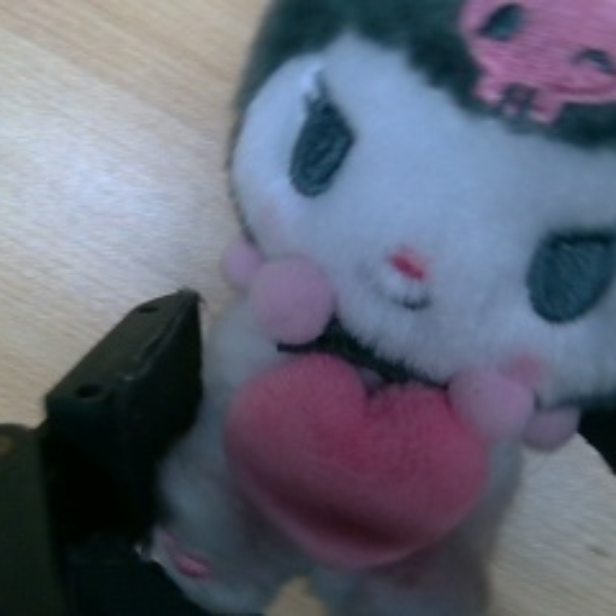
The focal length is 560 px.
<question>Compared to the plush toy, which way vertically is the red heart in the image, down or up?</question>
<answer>down</answer>
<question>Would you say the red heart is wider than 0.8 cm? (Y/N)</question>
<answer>Y</answer>
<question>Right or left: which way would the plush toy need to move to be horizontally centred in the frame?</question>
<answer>left</answer>
